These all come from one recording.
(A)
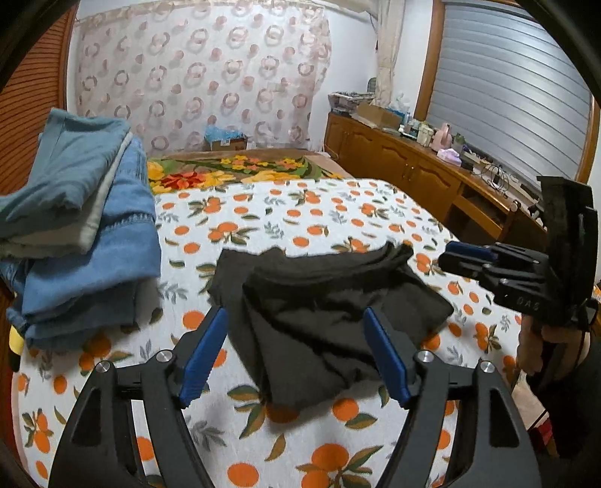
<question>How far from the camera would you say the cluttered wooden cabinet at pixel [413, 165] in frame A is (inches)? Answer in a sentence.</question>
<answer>The distance between the camera and the cluttered wooden cabinet at pixel [413, 165] in frame A comes out to 51.4 in.</answer>
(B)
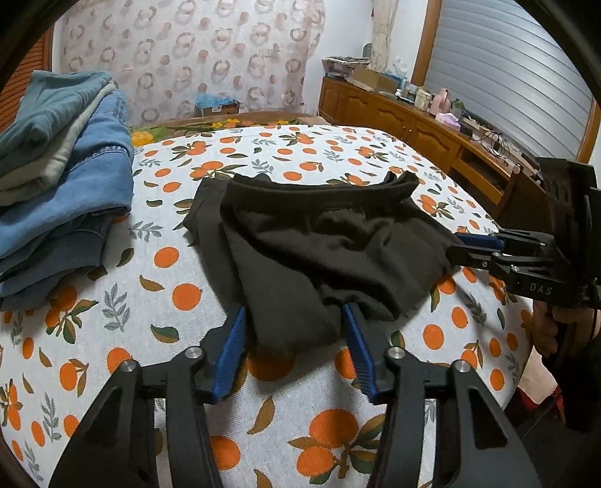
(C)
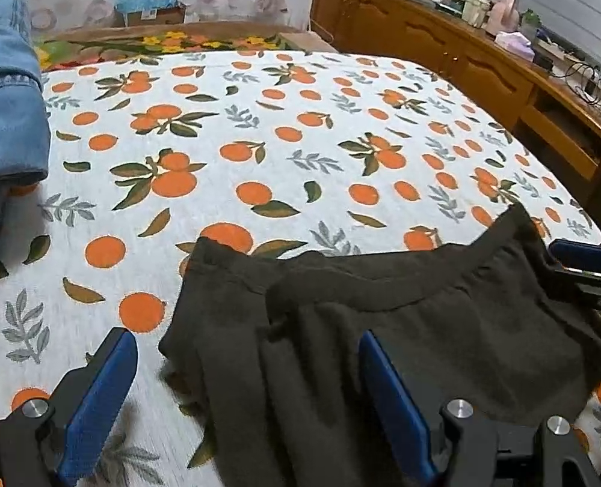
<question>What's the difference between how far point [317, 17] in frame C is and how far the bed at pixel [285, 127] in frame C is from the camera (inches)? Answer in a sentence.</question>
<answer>Compared with the bed at pixel [285, 127] in frame C, point [317, 17] in frame C is farther from the lens by 68.5 in.</answer>
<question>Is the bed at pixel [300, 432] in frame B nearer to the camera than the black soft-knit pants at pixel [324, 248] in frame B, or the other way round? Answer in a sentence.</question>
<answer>Between the bed at pixel [300, 432] in frame B and the black soft-knit pants at pixel [324, 248] in frame B, the nearer to the camera turns out to be the bed.</answer>
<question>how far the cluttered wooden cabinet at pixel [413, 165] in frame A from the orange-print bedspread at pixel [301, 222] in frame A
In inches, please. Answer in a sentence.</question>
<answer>distance from the cluttered wooden cabinet at pixel [413, 165] in frame A to the orange-print bedspread at pixel [301, 222] in frame A is roughly 53.6 in</answer>
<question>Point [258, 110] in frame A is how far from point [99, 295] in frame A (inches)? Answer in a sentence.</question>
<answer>Going straight from point [99, 295] in frame A to point [258, 110] in frame A covers 81.6 in.</answer>
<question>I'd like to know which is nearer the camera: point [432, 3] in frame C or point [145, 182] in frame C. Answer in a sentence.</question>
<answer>Out of point [432, 3] in frame C and point [145, 182] in frame C, closest to the camera is point [145, 182] in frame C.</answer>
